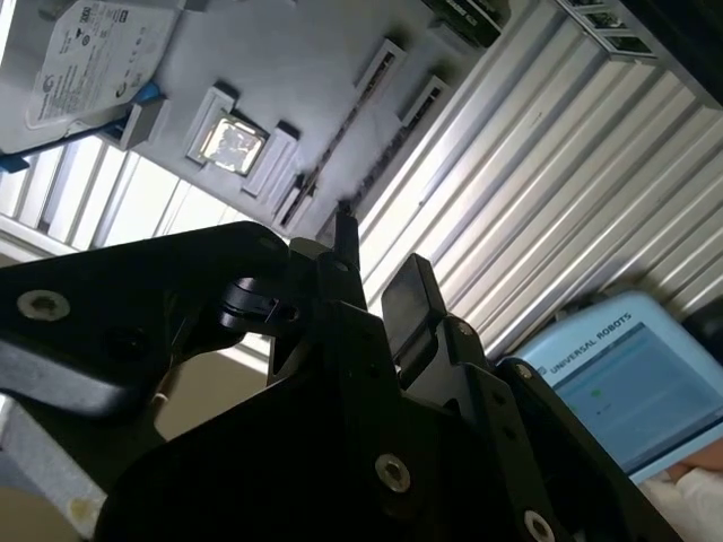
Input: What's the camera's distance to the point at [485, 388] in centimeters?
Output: Approximately 9.0 cm.
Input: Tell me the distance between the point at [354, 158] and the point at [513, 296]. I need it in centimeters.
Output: Approximately 18.5 cm.
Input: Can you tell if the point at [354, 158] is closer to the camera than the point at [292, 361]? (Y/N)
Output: N.
